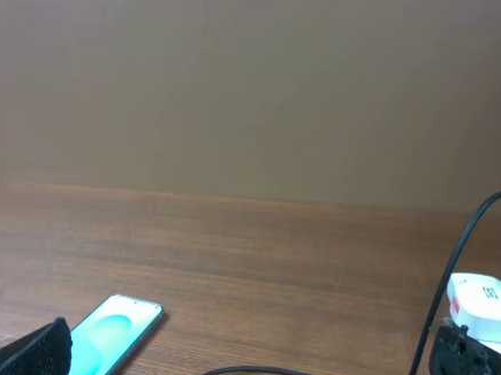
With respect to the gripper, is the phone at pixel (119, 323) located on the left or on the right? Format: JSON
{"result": "left"}

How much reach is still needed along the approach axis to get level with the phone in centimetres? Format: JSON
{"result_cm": 20.9}

